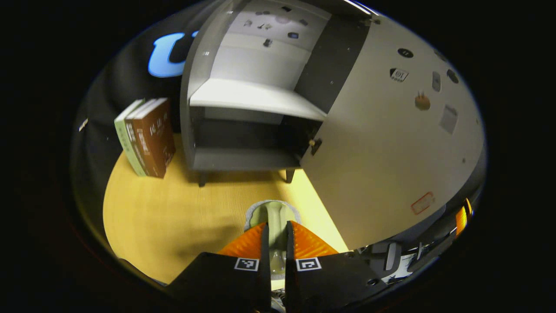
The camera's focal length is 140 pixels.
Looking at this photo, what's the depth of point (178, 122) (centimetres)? 51.0 centimetres.
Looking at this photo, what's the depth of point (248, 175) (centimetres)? 47.9 centimetres.
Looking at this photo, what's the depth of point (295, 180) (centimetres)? 53.0 centimetres.
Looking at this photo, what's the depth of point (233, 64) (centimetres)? 38.5 centimetres.
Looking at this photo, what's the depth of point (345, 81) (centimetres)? 25.9 centimetres.
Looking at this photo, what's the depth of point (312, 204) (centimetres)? 46.4 centimetres.
